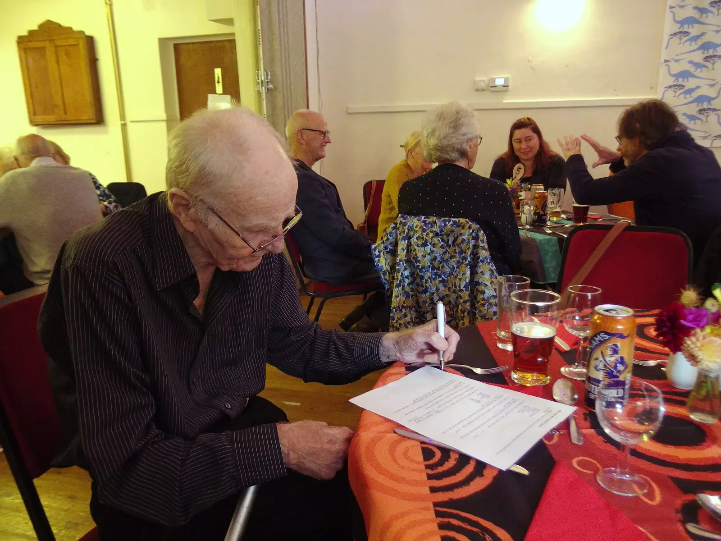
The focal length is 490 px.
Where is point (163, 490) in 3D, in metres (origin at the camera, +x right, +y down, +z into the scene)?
(-0.34, 0.38, 0.83)

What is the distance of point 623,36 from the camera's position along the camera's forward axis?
4031 millimetres

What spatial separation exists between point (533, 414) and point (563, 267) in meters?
1.13

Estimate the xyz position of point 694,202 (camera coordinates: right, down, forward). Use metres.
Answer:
(1.71, -0.35, 2.49)

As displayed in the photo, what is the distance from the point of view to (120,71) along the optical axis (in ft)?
17.9

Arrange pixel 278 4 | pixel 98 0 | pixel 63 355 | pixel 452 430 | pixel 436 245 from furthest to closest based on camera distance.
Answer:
pixel 98 0
pixel 278 4
pixel 436 245
pixel 63 355
pixel 452 430

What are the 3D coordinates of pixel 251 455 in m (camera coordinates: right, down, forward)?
(-0.20, 0.33, 0.87)

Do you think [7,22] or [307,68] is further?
[7,22]

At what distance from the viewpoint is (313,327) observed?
50.5 inches

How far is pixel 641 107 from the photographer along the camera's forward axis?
8.29 feet

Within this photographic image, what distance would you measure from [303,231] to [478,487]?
2283mm

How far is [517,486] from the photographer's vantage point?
0.67 metres

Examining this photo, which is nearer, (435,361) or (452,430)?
(452,430)

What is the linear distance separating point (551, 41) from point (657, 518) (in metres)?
4.44

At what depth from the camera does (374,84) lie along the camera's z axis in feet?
15.5

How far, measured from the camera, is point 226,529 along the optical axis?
1.04 metres

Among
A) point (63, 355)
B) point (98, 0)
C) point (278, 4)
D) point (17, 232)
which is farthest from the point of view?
point (98, 0)

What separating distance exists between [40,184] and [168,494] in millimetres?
2636

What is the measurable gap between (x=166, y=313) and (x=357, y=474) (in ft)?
1.76

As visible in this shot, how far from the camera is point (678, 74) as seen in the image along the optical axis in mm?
3973

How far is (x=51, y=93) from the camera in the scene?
550 centimetres

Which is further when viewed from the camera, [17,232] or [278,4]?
[278,4]

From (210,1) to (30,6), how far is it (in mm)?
2289
